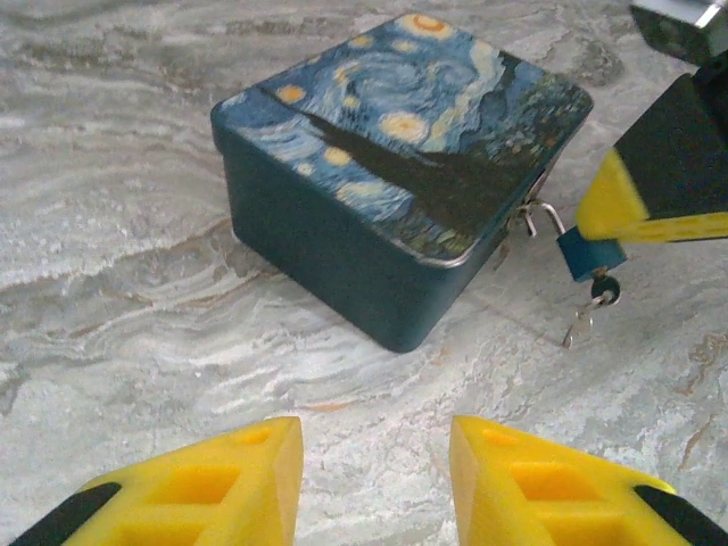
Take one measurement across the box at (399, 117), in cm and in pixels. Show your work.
True size ≈ 16.6 cm
Edge pixels: (285, 271), (463, 32)
Apparent size = sqrt((463 - 285)^2 + (271 - 32)^2) = 298 px
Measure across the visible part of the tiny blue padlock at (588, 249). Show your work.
True size ≈ 2.1 cm
Edge pixels: (566, 261), (608, 240)
Apparent size = sqrt((608 - 566)^2 + (261 - 240)^2) = 47 px
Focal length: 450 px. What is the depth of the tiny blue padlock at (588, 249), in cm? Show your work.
Depth = focal length * true size / apparent size = 450 * 2.1 / 47 = 20.1 cm
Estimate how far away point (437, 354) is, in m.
0.220
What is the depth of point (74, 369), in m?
0.189
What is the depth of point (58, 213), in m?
0.238
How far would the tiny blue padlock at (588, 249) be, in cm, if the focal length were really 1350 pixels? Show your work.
Depth = focal length * true size / apparent size = 1350 * 2.1 / 47 = 60.3 cm
